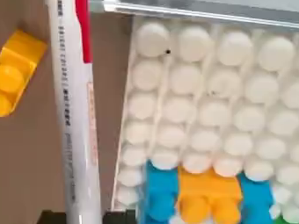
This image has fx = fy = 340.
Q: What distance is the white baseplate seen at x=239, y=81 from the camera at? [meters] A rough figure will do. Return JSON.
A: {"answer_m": 0.29}
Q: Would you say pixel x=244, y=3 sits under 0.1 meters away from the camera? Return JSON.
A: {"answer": false}
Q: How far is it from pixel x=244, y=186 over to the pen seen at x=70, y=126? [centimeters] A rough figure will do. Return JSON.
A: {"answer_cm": 28}
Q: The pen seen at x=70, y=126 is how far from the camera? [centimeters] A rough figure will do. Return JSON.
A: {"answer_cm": 11}
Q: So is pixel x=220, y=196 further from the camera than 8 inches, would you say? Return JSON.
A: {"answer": true}
